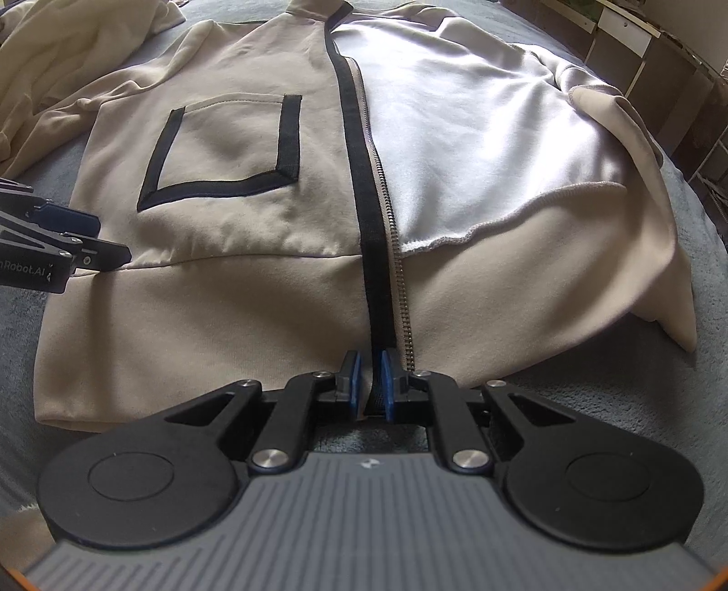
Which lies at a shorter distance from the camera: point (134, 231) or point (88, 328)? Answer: point (88, 328)
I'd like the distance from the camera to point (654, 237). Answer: 157 mm
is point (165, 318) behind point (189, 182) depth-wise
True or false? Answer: false
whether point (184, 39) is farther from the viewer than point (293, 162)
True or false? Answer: true
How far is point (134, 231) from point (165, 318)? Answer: 72 mm
